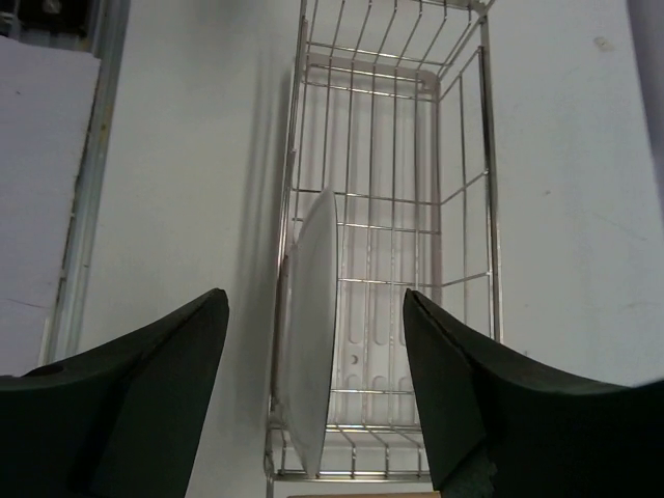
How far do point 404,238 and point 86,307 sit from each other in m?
0.34

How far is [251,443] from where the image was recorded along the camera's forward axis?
1.319 ft

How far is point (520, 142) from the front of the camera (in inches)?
20.78

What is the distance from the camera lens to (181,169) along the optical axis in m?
0.45

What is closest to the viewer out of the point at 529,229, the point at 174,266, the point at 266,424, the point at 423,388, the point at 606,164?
the point at 423,388

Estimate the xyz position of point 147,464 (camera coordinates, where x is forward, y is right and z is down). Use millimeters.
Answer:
(85, -39, 44)

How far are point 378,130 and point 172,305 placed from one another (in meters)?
0.31

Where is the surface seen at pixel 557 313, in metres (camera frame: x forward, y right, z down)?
(0.485, 0.271, 0.071)

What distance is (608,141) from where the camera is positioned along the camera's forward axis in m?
0.55

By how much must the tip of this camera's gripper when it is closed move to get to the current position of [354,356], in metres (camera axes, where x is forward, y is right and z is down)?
(0.277, 0.029, 0.090)

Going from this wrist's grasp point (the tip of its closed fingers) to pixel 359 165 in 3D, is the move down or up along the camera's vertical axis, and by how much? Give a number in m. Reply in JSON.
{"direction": "up", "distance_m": 0.122}

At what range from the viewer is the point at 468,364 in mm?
83

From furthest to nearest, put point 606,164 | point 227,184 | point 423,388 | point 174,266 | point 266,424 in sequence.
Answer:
point 606,164, point 227,184, point 174,266, point 266,424, point 423,388

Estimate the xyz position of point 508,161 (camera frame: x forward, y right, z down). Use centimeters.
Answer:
(51.9, 22.7, -12.1)

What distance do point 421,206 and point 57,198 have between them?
39.5 cm

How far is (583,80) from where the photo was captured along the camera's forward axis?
56.7 centimetres

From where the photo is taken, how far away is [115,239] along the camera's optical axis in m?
0.42

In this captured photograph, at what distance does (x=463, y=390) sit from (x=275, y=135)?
17.13 inches

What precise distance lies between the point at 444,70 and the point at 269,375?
1.415 feet

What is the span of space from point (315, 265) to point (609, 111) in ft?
1.82

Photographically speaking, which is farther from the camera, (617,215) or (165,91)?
(617,215)

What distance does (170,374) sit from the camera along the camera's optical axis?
0.10 m

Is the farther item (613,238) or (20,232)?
(613,238)

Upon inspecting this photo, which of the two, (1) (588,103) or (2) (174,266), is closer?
(2) (174,266)

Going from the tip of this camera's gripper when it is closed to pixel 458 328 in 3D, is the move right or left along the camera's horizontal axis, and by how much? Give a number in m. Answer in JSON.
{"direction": "right", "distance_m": 0.039}

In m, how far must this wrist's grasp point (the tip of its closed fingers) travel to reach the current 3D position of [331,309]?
0.06

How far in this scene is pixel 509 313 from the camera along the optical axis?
47.5 cm
